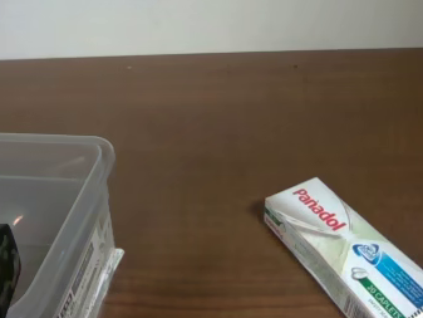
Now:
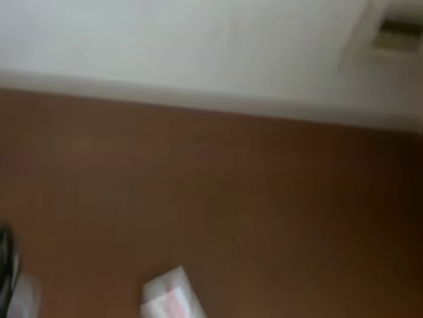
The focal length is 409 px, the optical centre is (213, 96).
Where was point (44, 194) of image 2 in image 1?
[122, 132]
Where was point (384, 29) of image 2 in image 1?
out of view
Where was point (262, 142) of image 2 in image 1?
[382, 74]
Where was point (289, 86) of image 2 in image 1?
[398, 12]
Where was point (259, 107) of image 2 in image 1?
[366, 49]
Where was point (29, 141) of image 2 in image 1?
[103, 96]
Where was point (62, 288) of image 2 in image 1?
[149, 214]
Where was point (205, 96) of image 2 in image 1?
[298, 45]
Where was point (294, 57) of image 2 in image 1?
out of view
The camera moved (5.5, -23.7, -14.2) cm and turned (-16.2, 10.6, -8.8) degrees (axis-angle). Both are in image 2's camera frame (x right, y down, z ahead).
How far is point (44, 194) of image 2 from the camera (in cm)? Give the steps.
Match in image 1: (122, 132)
Lens distortion: small
Without the rotation = (122, 132) rotated by (16.2, -10.6, 8.8) degrees = (40, -8)
Parallax in y = -8 − 194 = -202 px
Pixels from centre = -8 − 96 = -104 px
Depth = (focal length × move down − pixels from centre × move ahead) ÷ parallax = (409 × (-23.7) − (-104) × (-14.2)) ÷ (-202) = (-9693.3 − 1476.8) ÷ (-202) = -11170.1 ÷ (-202) = 55.3 cm
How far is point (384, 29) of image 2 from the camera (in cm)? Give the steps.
Match in image 1: out of view, so can't triangulate
Estimated depth ≈ 63.7 cm
